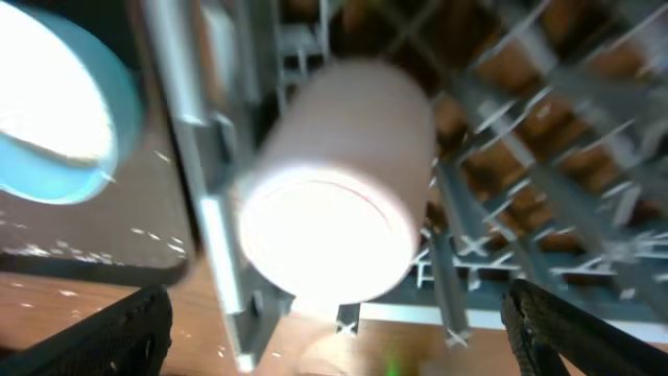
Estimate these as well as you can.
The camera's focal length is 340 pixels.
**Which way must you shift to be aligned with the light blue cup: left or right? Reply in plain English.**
That's left.

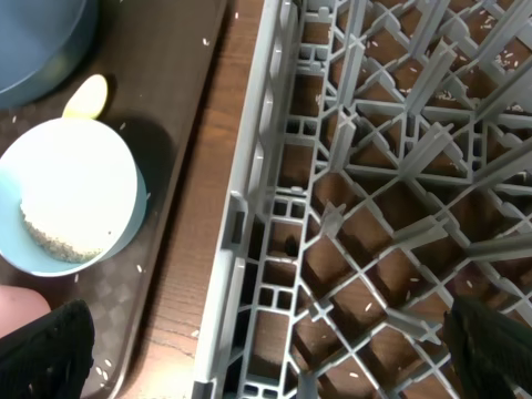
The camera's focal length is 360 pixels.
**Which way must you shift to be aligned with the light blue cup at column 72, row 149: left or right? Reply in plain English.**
That's left.

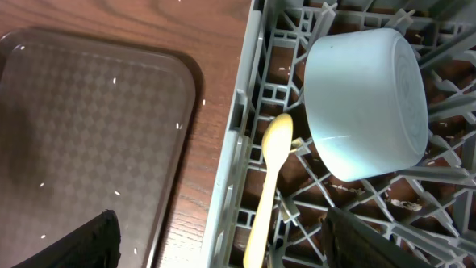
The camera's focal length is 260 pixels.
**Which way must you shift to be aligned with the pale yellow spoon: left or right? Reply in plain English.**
That's right.

